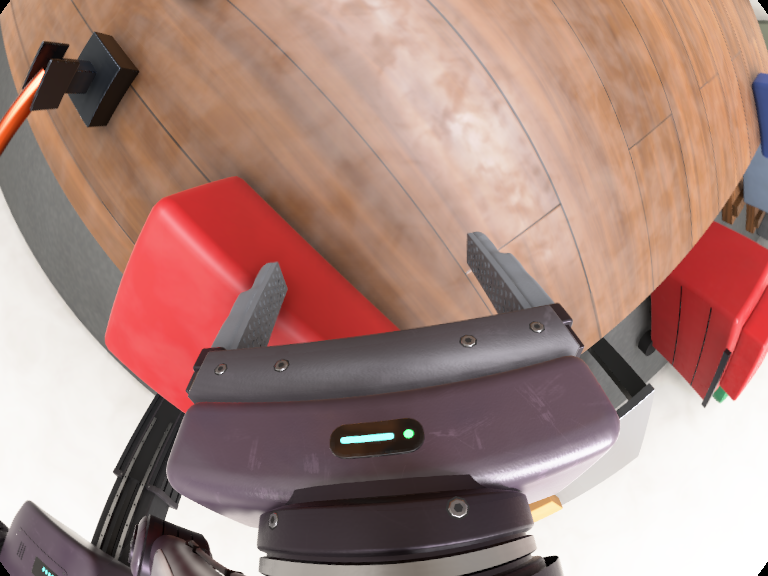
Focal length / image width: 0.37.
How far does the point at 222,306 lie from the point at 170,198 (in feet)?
0.249

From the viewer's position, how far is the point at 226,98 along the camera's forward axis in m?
0.200

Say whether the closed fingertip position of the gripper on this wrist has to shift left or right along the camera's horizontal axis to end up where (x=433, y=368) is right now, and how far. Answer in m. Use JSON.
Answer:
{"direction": "right", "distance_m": 0.018}

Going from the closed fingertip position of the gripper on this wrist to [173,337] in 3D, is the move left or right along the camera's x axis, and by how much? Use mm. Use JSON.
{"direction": "left", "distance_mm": 147}

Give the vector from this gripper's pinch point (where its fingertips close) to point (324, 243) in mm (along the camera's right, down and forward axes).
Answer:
(-53, -29, 114)

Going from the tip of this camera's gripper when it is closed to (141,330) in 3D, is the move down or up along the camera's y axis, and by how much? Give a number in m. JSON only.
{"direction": "down", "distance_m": 0.048}

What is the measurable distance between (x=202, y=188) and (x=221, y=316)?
0.310 ft

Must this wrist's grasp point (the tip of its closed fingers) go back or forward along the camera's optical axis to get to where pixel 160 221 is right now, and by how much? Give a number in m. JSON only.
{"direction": "back", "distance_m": 0.035}

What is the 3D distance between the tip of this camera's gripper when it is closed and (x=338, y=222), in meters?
0.121

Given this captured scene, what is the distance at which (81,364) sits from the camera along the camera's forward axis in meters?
1.065

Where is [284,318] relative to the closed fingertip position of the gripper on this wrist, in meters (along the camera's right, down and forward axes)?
(-0.055, 0.034, 0.004)

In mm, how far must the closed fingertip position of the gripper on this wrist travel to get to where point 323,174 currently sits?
132

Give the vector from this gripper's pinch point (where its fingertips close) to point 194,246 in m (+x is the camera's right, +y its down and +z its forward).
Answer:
(-0.104, -0.008, -0.024)

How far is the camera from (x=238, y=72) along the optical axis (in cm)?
18.9

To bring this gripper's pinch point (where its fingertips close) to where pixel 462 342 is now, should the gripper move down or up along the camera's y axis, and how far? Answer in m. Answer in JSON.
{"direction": "down", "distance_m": 0.030}

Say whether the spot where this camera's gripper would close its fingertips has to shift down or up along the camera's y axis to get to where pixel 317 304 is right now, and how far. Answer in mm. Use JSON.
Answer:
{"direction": "down", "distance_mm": 28}

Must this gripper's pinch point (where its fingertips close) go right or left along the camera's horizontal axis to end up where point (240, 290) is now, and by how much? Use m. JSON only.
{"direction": "left", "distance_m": 0.079}

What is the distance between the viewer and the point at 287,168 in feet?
0.786

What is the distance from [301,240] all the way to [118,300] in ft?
0.566

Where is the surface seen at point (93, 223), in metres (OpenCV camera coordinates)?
(-0.393, -0.087, 0.232)
